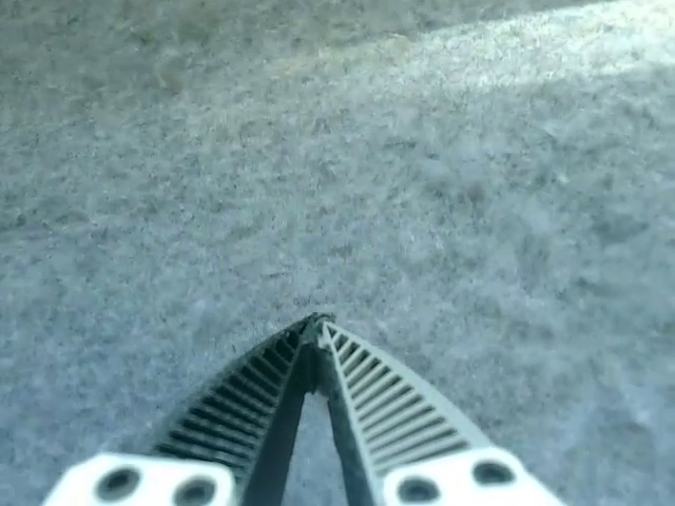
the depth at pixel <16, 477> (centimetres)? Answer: 16.6
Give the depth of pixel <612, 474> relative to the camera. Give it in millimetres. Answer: 144
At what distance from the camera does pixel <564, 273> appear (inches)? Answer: 6.8
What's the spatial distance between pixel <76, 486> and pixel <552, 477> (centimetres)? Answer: 13.2
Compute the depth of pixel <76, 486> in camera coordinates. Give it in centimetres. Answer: 7.1
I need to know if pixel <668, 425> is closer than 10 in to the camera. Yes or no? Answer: Yes.
